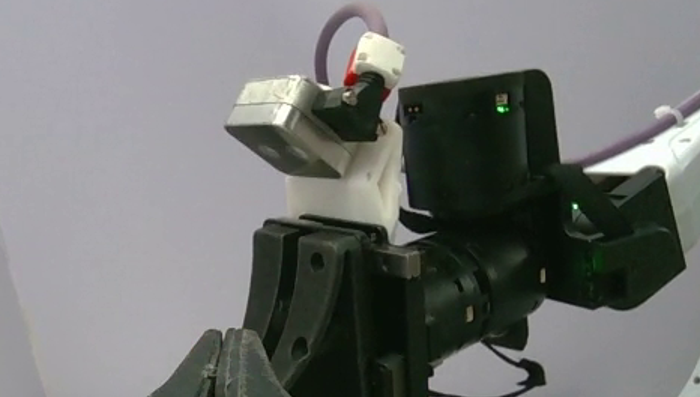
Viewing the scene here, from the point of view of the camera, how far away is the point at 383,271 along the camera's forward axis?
24.4 cm

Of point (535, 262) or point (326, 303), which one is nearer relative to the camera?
point (326, 303)

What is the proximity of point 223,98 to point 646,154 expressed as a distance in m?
0.52

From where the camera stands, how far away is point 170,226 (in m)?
0.84

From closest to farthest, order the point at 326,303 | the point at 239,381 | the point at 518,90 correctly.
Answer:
the point at 239,381 → the point at 326,303 → the point at 518,90

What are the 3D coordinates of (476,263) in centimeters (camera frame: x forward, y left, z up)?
(29.9, -5.5, -3.0)

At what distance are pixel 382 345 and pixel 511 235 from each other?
0.341ft

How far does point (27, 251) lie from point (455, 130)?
30.40 inches

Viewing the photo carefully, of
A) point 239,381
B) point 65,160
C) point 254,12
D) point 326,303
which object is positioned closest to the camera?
point 239,381

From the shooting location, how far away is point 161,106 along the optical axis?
0.80m

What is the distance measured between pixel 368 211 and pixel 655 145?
0.696 feet

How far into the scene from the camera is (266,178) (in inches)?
31.62

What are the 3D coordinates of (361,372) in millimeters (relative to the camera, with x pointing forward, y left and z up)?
(242, -4, -65)

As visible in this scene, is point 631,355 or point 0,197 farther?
point 0,197

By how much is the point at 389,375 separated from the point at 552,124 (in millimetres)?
159

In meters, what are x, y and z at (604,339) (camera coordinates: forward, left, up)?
(0.792, -0.293, -0.165)

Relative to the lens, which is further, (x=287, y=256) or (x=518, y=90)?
(x=518, y=90)

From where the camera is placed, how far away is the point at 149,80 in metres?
0.80

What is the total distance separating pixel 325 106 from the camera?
24.2 centimetres

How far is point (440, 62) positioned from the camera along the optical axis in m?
0.75

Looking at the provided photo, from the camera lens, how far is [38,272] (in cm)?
88.0

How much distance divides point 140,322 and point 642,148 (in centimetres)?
69.1

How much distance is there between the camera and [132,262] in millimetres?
855
